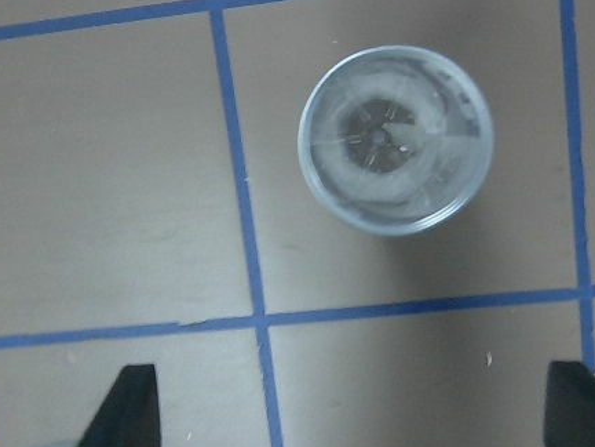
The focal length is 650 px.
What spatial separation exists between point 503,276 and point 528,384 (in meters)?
0.08

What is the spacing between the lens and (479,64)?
445 mm

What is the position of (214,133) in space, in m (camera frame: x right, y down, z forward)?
(-0.061, -0.066, 0.470)

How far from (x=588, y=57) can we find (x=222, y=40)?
254 mm

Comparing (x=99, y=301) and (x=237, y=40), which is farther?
(x=99, y=301)

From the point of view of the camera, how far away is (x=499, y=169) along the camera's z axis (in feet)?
1.49

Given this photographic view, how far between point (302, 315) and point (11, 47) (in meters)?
0.29

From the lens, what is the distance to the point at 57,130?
1.577 feet

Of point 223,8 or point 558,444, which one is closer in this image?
point 558,444

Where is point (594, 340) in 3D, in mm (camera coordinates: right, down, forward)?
(216, 85, 468)

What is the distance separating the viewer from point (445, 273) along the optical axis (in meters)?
0.47

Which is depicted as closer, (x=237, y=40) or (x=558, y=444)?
(x=558, y=444)

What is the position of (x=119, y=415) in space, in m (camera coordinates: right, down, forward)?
(-0.033, 0.035, 0.119)

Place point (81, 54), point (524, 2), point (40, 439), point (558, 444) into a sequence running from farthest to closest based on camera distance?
1. point (40, 439)
2. point (81, 54)
3. point (524, 2)
4. point (558, 444)

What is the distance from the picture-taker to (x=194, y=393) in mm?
504

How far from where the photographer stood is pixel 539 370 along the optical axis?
47.5 cm

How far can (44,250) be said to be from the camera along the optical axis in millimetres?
497

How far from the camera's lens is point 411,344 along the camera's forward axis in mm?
481

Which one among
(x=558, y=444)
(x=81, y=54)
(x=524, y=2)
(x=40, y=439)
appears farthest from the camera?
(x=40, y=439)

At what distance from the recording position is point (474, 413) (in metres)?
0.48

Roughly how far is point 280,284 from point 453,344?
13.6 centimetres

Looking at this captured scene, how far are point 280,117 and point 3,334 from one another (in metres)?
0.28

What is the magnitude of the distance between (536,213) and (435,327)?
11.0 centimetres
